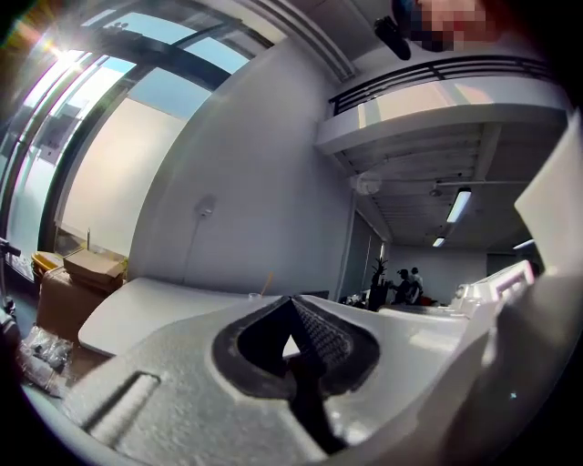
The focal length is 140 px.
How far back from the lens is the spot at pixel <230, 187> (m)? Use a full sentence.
The photo places the spot at pixel <230, 187> at a depth of 0.89 m.
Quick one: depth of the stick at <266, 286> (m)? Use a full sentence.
In this image, the depth of the stick at <266, 286> is roughly 1.06 m.
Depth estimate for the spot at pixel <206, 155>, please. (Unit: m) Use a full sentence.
The distance from the camera to the spot at pixel <206, 155> is 0.76 m.
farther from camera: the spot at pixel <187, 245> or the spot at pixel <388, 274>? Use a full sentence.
Of the spot at pixel <187, 245> and the spot at pixel <388, 274>, the camera is farther from the spot at pixel <388, 274>.
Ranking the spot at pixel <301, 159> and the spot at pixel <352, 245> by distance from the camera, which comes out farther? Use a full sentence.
Between the spot at pixel <301, 159> and the spot at pixel <352, 245>, the more distant from the lens is the spot at pixel <352, 245>.
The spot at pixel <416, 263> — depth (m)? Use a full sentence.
By my estimate, the spot at pixel <416, 263> is 3.49 m from the camera.
